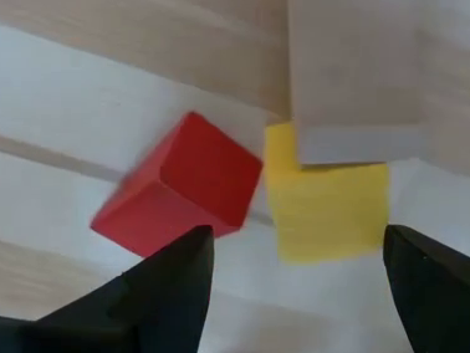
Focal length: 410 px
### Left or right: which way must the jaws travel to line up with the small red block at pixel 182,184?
Left

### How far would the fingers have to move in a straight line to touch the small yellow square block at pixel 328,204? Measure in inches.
0.5 in

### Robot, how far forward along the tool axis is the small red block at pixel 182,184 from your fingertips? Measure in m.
0.007 m

